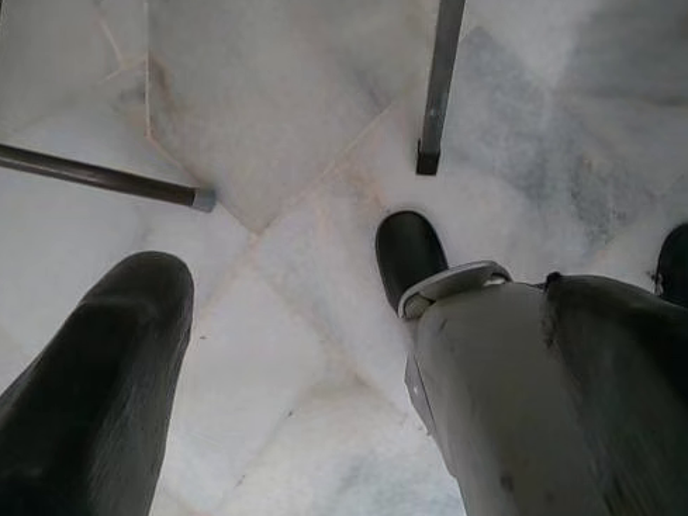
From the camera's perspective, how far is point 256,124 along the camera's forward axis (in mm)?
624

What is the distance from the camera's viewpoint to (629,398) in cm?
7.9

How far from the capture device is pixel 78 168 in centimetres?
53.5

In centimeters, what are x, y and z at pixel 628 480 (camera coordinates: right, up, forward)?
(3.8, -3.0, 8.0)

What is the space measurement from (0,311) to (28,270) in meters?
0.06

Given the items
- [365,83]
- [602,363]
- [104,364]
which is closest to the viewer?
[104,364]

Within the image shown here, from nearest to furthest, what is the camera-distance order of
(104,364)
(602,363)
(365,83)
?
1. (104,364)
2. (602,363)
3. (365,83)

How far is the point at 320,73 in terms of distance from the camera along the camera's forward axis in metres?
0.62

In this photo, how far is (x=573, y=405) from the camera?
0.320 feet

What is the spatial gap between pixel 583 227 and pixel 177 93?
46.7cm

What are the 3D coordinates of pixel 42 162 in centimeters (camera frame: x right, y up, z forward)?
(-28.4, 9.0, 52.3)

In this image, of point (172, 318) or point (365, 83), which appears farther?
point (365, 83)

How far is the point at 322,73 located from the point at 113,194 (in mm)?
273

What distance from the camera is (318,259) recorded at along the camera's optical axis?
2.079 ft

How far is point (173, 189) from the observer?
588mm

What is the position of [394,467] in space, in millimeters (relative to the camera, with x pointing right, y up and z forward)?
(56, -231, 647)

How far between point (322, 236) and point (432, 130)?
167mm

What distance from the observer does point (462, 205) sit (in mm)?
625

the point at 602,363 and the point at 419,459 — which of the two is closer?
the point at 602,363

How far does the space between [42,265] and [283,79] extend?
0.35m

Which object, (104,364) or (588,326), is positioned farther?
(588,326)

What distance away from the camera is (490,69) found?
0.61 meters

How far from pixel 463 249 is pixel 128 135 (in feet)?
1.29
